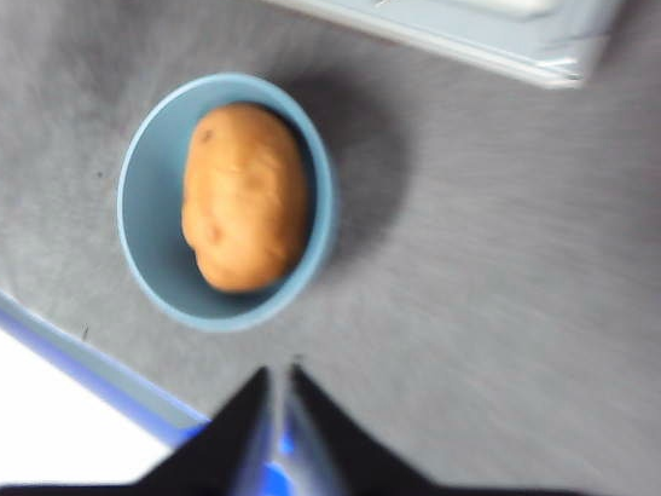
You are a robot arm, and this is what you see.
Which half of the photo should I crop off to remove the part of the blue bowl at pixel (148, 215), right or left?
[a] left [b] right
[a]
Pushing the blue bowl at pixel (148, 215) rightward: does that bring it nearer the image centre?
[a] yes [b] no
[a]
